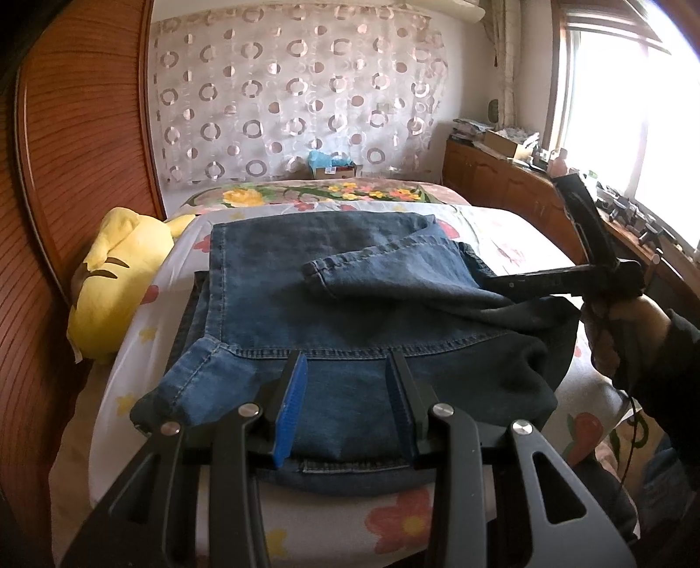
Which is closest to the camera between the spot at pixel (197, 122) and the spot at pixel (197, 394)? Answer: The spot at pixel (197, 394)
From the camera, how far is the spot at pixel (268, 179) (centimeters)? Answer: 189.7 cm
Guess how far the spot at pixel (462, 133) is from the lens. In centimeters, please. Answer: 179.2 cm
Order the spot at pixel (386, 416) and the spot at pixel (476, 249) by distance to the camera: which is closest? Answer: The spot at pixel (386, 416)
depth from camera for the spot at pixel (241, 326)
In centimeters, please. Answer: 19.8 cm
